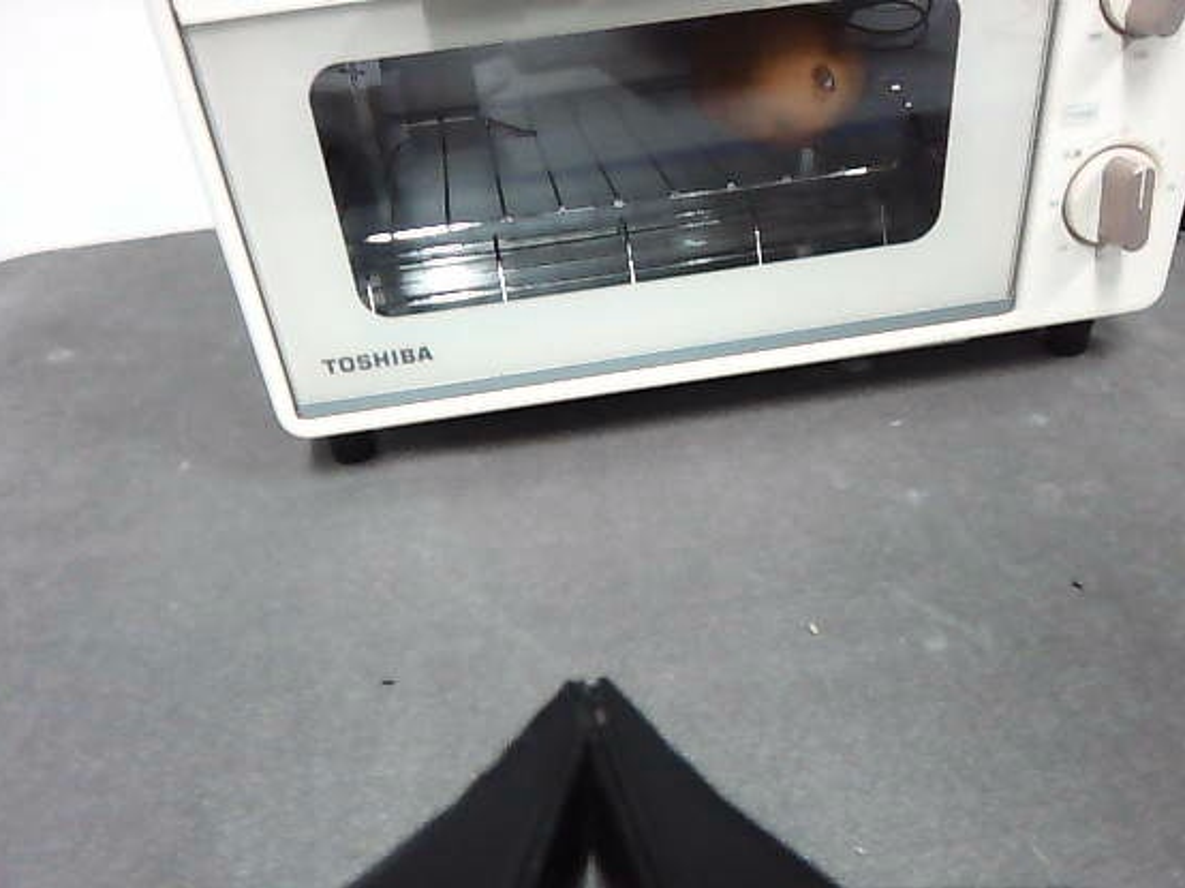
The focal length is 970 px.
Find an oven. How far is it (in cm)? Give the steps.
Pixel: (657, 364)
Opposite edges: (217, 232), (1177, 232)
Size in pixels = 1177 - 217 = 960 px
Actual size: about 36.2 cm
Depth = focal length * actual size / size in pixels = 970 * 36.2 / 960 = 36.6 cm
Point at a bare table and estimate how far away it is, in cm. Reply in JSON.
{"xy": [210, 645], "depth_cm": 32.5}
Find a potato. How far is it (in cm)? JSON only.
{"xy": [783, 73], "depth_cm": 33.9}
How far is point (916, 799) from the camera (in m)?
0.248
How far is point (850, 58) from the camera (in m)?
0.338
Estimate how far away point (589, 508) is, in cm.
36.9
